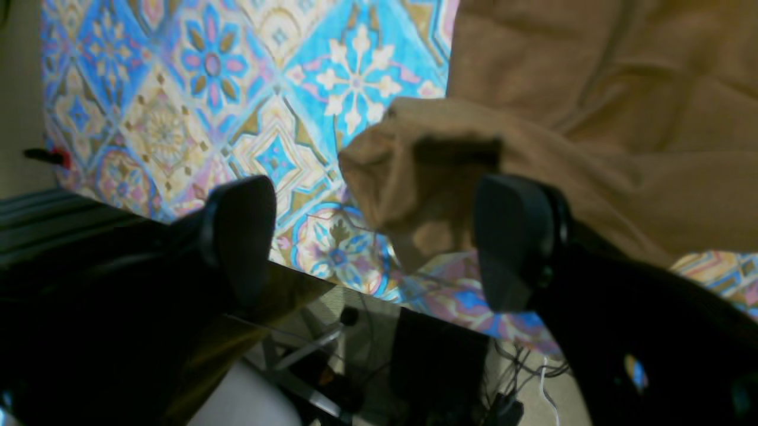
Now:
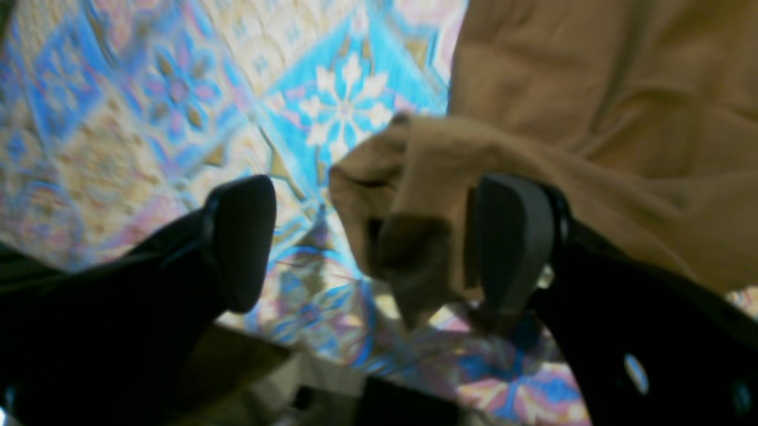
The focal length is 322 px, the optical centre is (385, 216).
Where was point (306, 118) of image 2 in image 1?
[323, 89]
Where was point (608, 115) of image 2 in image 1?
[596, 88]
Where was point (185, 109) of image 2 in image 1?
[220, 81]
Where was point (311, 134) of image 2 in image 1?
[328, 105]
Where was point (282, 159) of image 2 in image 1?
[305, 128]
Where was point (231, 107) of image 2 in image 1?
[258, 80]
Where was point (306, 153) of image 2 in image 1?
[325, 123]
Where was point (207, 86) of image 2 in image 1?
[236, 60]
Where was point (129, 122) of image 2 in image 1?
[176, 94]
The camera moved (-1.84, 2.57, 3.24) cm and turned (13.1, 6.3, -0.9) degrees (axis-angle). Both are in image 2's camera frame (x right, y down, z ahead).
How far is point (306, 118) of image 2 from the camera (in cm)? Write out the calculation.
Match in image 1: (323, 89)
Lens distortion: small
Corrected for the turn = (323, 89) rotated by (-13.1, -6.3, 0.9) degrees = (292, 165)
Parallax in y = 165 - 118 = 47 px
Pixels from centre = 165 - 216 = -51 px
Depth = (focal length × move down - pixels from centre × move ahead) / parallax = (322 × 2.57 - (-51) × 3.24) / 47 = (827.54 - (-165.24)) / 47 = 992.78 / 47 = 21.1 cm
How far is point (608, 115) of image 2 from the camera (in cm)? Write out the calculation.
Match in image 1: (596, 88)
Lens distortion: small
Corrected for the turn = (596, 88) rotated by (-13.1, -6.3, 0.9) degrees = (540, 175)
Parallax in x = 540 - 608 = -68 px
Pixels from centre = 540 - 385 = 155 px
Depth = (focal length × move right - pixels from centre × move ahead) / parallax = (322 × (-1.84) - 155 × 3.24) / (-68) = (-592.48 - 502.2) / (-68) = -1094.68 / (-68) = 16.1 cm
